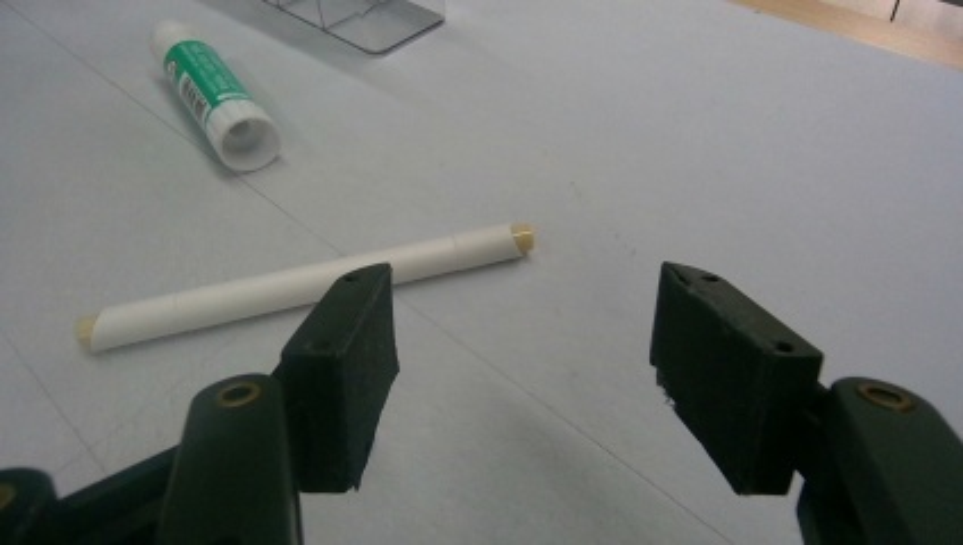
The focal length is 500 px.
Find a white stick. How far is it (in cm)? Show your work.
Position in the image: (212, 305)
Edges: (77, 335), (531, 234)
Span in pixels = √((531 − 77)² + (335 − 234)²) = 465 px
Actual span ≈ 14.5 cm
Depth = focal length × actual span / span in pixels = 500 × 14.5 / 465 = 15.6 cm
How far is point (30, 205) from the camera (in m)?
0.19
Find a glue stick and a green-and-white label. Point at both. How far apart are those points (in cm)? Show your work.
Glue stick: at (239, 128), depth ≈ 19.1 cm
Green-and-white label: at (205, 82), depth ≈ 20.2 cm
Difference in the image plane ≈ 3.0 cm
Depth difference = 20.2 − 19.1 = 1.1 cm
Distance = √(difference in the image plane² + depth difference²) = √(3.0² + 1.1²) = 3.2 cm
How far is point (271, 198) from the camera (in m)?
0.20
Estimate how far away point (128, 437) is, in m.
0.14
